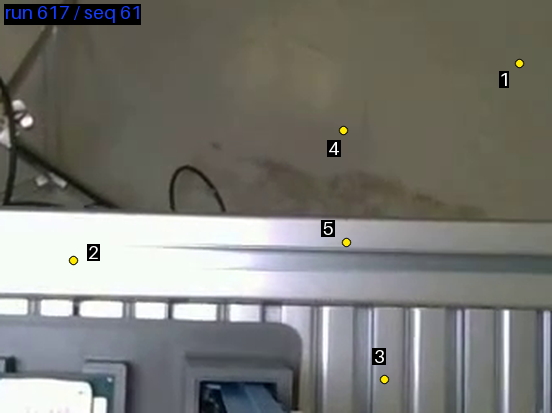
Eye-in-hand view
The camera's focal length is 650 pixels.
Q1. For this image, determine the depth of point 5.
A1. 283 millimeters.

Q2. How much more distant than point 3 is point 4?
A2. 886 millimeters.

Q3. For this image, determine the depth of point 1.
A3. 1231 millimeters.

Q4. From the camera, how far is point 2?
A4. 266 millimeters.

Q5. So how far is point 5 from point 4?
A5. 897 millimeters.

